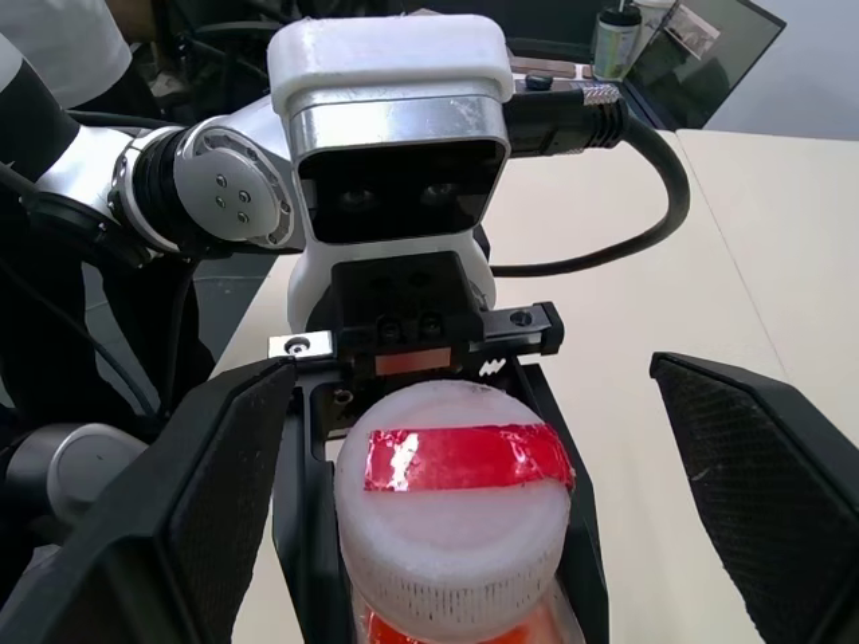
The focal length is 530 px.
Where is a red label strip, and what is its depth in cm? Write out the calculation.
Position in the image: (493, 455)
Edges: (368, 458), (566, 456)
Apparent size = sqrt((566 - 368)^2 + (458 - 456)^2) = 198 px
True size: about 3.6 cm
Depth = focal length * true size / apparent size = 530 * 3.6 / 198 = 9.6 cm
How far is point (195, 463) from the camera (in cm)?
6.3
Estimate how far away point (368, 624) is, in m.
0.093
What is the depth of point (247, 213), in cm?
23.4
